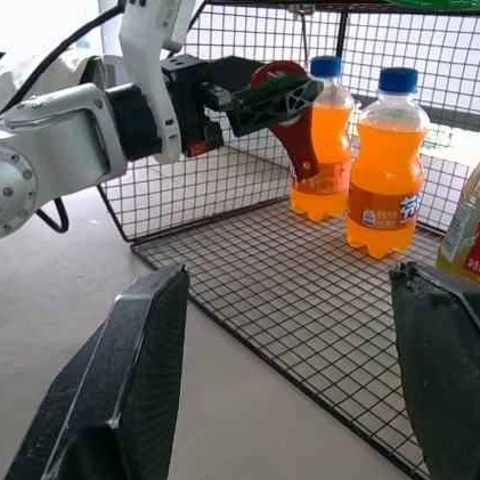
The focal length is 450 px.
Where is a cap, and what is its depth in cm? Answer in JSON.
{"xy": [396, 80], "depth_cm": 34.9}
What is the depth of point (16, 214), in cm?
24.6
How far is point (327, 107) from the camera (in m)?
0.428
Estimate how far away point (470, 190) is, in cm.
25.0
